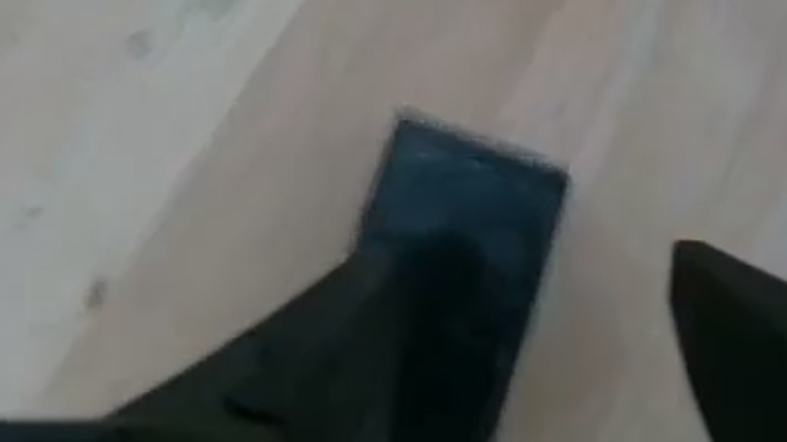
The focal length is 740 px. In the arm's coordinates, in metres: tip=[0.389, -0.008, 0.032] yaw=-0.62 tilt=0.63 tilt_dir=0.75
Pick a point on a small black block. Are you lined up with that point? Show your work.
Small black block: at (459, 298)
Going straight down, the gripper lands at: (517, 272)
Error right in the picture ≈ -0.009 m
Error up in the picture ≈ -0.004 m
Picture right, in the arm's axes = (cos(yaw), sin(yaw)) = (cos(-0.62), sin(-0.62)) = (0.814, -0.581)
Picture up, in the arm's axes = (-sin(yaw), cos(yaw)) = (0.581, 0.814)
Move = error right × picture right + error up × picture up = -0.009 × (0.814, -0.581) + (-0.004) × (0.581, 0.814) = (-0.010, 0.002) m
Goal = tip + move = (0.389, -0.008) + (-0.010, 0.002) = (0.379, -0.006) m
Length of the move = √((-0.010)² + 0.002²) = 0.010 m
Lined up (within 0.02 m)? 0.010 < 0.02, so yes
